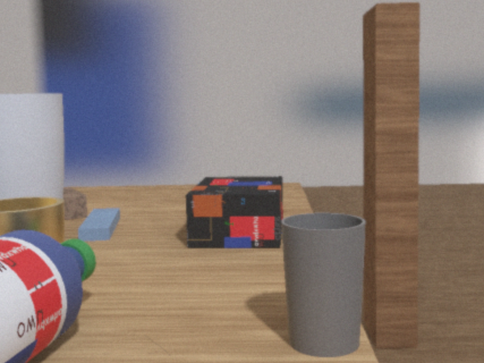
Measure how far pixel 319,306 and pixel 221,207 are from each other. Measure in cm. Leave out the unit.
25.0

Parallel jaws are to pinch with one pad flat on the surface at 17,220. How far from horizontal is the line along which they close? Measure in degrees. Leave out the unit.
0

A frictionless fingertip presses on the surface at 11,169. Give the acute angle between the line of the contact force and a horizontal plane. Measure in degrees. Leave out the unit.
4

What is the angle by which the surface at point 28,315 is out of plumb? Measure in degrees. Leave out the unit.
8

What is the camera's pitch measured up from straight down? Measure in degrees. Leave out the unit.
82

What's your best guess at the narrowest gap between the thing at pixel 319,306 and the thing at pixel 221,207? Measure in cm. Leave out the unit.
19.4

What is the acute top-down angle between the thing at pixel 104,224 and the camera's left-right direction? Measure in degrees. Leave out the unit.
84

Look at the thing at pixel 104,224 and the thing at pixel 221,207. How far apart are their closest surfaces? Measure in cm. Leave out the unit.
8.8

